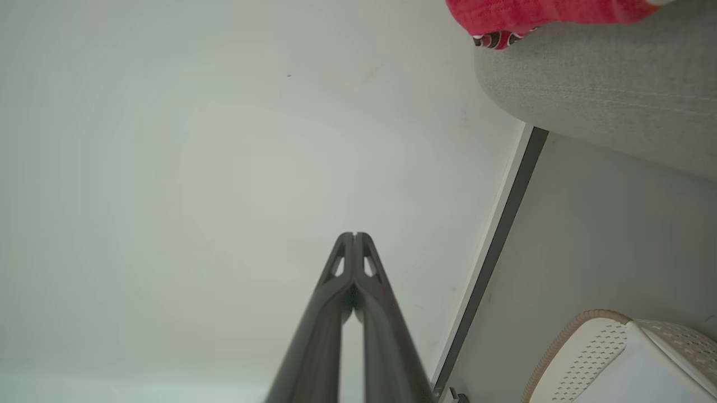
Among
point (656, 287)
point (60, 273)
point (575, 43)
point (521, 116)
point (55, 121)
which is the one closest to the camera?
point (575, 43)

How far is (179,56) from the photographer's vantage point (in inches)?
20.06

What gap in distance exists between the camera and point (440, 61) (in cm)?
54.5

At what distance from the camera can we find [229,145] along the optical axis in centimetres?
59.6

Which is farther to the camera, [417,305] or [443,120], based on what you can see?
[417,305]

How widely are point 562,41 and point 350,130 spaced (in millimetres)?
442

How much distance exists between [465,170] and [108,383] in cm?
138.5

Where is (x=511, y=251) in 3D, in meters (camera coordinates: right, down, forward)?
(0.424, 0.077, 0.745)

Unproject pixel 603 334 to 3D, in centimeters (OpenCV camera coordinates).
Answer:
(36.4, 16.5, 38.6)

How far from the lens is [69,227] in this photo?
64.7 centimetres

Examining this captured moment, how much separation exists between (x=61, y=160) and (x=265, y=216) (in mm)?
453

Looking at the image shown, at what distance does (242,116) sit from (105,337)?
0.855 meters

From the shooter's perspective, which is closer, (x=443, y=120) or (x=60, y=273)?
(x=443, y=120)

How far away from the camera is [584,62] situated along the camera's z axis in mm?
183

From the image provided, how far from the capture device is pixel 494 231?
0.734 m

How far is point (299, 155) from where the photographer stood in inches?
24.27

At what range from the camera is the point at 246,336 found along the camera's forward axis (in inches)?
34.54

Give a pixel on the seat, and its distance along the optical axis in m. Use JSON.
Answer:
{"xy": [604, 95], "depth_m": 0.179}
